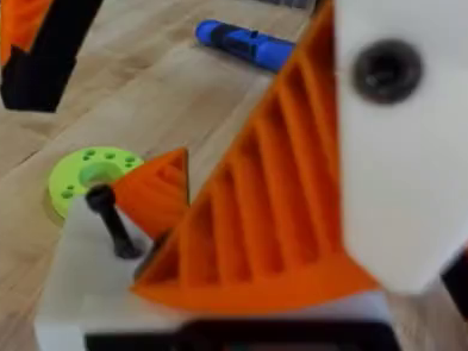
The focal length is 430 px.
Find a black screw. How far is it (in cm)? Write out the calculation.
Position in the image: (108, 219)
Endpoints: (94, 186), (131, 259)
Span in pixels = sqrt((131 - 94)^2 + (259 - 186)^2) = 82 px
Actual span ≈ 2.5 cm
Distance from the camera = focal length * actual span / span in pixels = 430 * 2.5 / 82 = 13.1 cm
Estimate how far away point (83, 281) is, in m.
0.12
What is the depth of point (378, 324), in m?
0.09
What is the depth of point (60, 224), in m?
0.36
